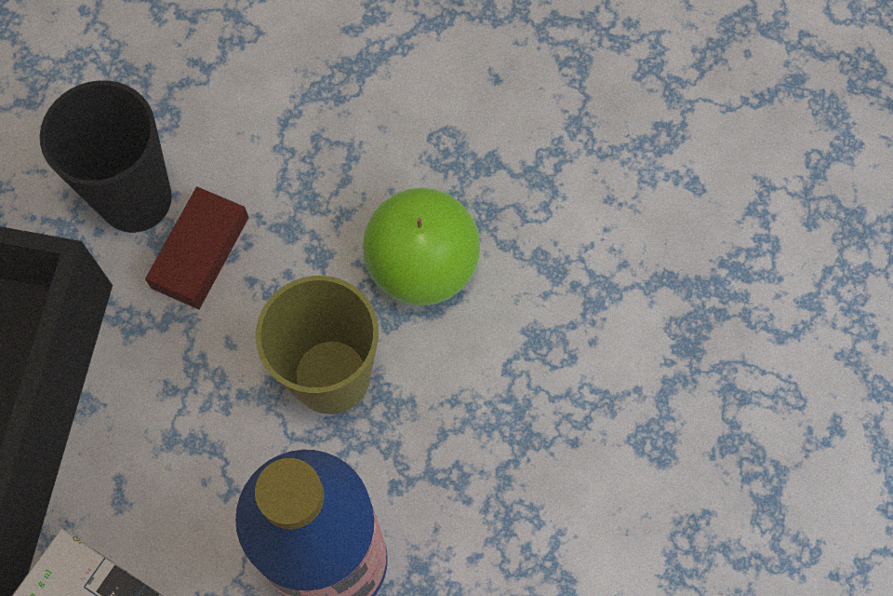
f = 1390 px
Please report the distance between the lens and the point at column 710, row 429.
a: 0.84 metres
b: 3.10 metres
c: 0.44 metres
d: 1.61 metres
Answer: a
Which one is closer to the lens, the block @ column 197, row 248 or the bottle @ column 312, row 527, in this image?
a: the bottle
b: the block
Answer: a
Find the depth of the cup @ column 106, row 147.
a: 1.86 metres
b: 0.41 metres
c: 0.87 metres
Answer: c
